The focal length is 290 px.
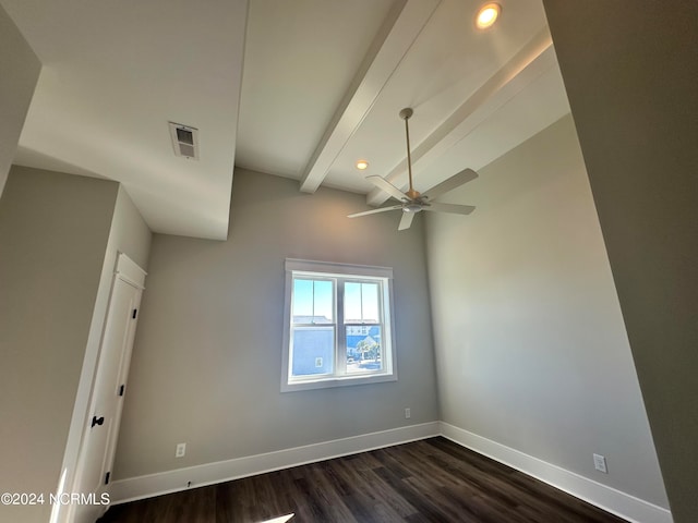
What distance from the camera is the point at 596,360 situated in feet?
8.22

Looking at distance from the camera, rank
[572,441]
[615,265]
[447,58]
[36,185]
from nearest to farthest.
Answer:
[615,265] → [36,185] → [447,58] → [572,441]

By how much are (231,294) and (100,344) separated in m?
1.36

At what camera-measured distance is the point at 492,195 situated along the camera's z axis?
359 cm

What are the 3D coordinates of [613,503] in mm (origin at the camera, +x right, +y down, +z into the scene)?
(2122, 1947, 2311)

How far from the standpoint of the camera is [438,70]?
2299mm

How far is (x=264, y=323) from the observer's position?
3.38 m

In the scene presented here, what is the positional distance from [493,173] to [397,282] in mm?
1913

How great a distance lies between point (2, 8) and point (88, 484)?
9.16 feet

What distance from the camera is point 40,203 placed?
183cm

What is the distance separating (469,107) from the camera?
261 centimetres

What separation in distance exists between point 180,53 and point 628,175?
1538 millimetres

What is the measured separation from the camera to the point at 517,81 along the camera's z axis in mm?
2242

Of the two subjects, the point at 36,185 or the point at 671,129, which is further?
the point at 36,185

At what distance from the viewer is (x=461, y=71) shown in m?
2.32

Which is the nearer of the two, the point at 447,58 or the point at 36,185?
the point at 36,185

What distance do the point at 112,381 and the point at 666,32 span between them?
349cm

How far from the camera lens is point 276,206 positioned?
3752 millimetres

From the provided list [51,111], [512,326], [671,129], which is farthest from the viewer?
[512,326]

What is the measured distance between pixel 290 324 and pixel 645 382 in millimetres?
3241

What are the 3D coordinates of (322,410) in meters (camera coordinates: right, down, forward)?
(-0.32, 1.78, 3.44)

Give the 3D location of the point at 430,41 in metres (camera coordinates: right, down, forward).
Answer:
(0.59, -1.58, 2.07)

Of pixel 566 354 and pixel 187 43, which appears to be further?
pixel 566 354
